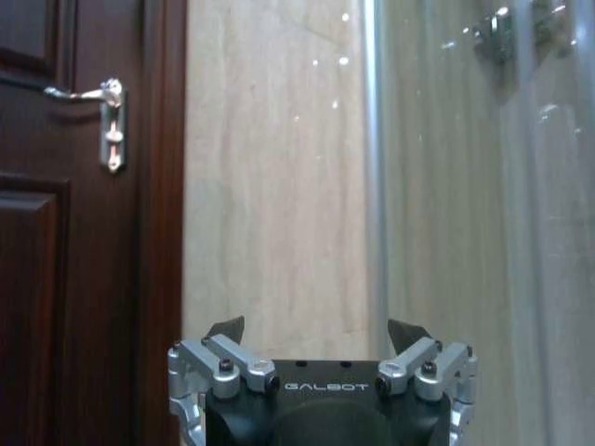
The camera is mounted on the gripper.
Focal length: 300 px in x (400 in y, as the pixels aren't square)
* **camera range to the point at [518, 49] (centimetres):** 128.5
* **the point at [212, 190] depth estimate (centimetres):** 62.9
* **camera-to-point at [470, 204] distance (centimetres):** 117.5
* **depth gap the point at [508, 200] vs the point at [98, 326] (centimetres):** 72.8
* **the point at [356, 316] distance from viewpoint (centimetres):** 81.2
* **depth of the point at [383, 278] (centimetres):** 81.8
* **point-to-point distance the point at [508, 200]–the point at [356, 316] (centimetres):** 94.4
